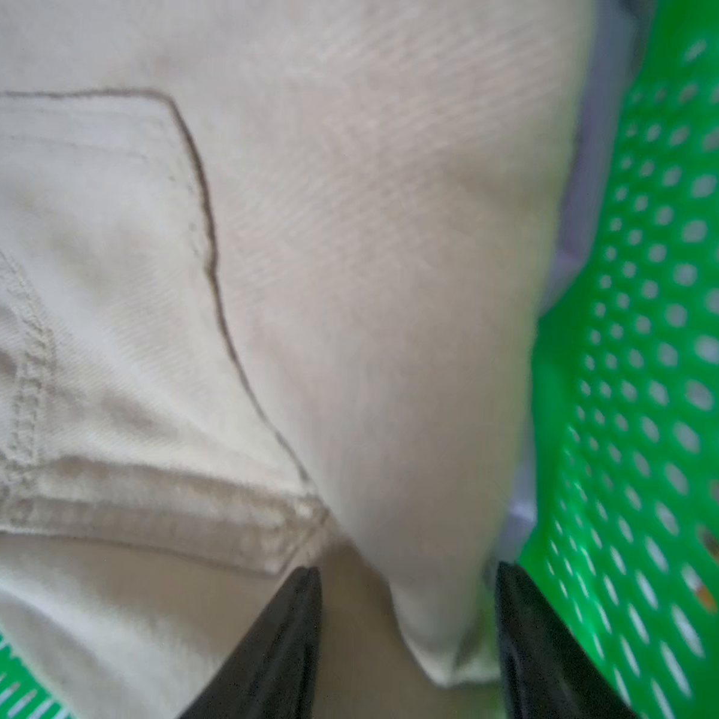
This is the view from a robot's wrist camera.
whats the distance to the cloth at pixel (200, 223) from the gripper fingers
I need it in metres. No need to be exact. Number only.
0.09
